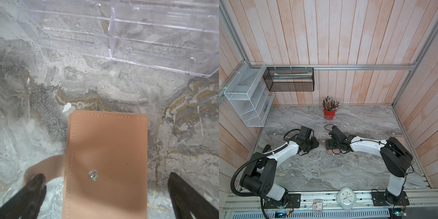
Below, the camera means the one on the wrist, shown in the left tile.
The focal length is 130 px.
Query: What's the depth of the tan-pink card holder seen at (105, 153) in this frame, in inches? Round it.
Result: That's 4 in.
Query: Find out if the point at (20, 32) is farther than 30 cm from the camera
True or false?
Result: false
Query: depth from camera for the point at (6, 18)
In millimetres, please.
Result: Somewhere near 170 mm.
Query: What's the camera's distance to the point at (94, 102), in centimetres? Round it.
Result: 14 cm or so.
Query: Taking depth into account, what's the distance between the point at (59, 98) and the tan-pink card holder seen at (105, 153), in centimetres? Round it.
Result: That's roughly 8 cm.
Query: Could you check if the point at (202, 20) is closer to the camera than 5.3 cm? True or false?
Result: false
